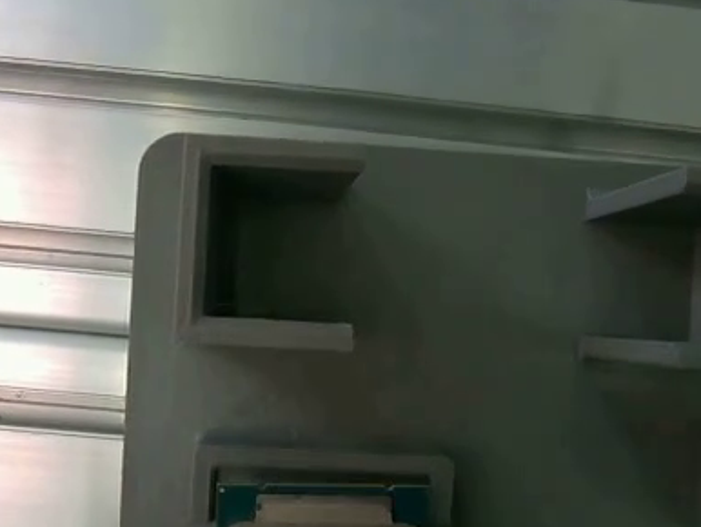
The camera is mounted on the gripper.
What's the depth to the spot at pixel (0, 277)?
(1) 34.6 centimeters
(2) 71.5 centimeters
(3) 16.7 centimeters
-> (3)
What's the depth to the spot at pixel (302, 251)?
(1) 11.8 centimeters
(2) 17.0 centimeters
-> (2)
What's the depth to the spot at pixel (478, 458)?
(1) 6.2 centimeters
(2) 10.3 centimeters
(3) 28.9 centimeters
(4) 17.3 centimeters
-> (4)
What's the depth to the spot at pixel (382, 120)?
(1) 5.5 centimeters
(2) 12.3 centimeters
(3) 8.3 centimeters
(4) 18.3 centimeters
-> (4)
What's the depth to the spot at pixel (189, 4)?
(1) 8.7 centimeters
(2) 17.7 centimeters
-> (2)
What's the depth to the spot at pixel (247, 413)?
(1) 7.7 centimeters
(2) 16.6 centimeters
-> (2)
